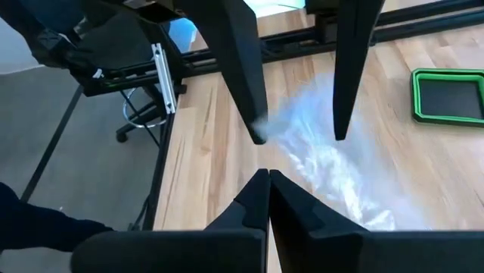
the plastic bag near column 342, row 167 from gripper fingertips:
32.5 cm
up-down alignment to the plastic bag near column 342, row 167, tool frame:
13.0 cm down
